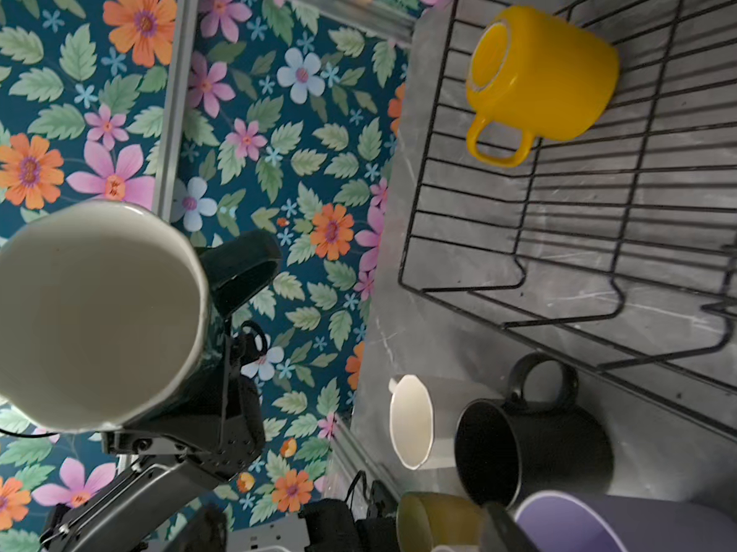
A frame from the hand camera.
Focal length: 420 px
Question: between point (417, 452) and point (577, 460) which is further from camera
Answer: Point (417, 452)

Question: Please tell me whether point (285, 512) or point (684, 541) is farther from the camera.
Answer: Point (285, 512)

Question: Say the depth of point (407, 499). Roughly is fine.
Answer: 46 cm

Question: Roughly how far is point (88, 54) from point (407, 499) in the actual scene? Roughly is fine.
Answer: 76 cm

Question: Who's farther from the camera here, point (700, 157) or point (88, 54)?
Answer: Point (88, 54)

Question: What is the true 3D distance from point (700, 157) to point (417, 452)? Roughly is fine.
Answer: 33 cm

